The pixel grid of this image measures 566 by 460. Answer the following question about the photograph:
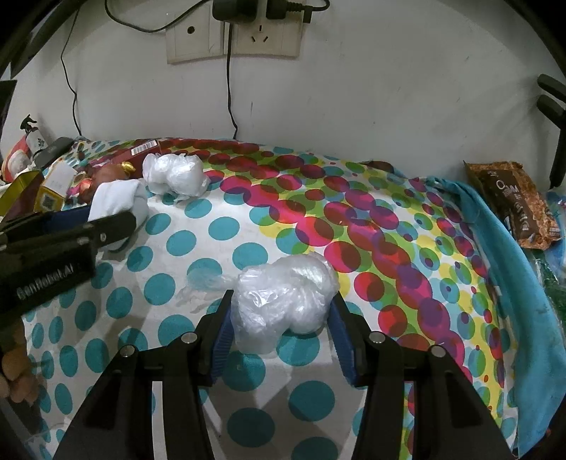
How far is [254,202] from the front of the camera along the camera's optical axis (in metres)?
0.186

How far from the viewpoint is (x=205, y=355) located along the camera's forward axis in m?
0.069

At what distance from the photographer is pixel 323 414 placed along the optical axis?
0.088 metres

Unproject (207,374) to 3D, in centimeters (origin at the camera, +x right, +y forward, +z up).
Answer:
(-2.7, 6.3, -4.7)

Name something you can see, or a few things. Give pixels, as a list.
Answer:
- teal cloth [513,265]
- brown snack packet [513,201]

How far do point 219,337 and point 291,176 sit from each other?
0.173 metres

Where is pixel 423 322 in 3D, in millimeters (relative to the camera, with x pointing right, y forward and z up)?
(99, 123, -58)

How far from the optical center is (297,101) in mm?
213

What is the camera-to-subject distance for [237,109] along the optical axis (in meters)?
0.233

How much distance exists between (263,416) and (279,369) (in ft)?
0.097

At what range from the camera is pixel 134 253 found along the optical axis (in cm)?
14.4

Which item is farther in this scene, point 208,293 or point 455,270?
point 455,270

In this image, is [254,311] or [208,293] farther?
[208,293]

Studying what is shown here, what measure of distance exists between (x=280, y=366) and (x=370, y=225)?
13.6cm

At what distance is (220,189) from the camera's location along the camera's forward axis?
19.6 centimetres

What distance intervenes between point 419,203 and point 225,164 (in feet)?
0.726

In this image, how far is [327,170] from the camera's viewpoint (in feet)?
0.748

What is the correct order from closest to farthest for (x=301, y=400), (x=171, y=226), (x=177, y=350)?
(x=177, y=350) → (x=301, y=400) → (x=171, y=226)
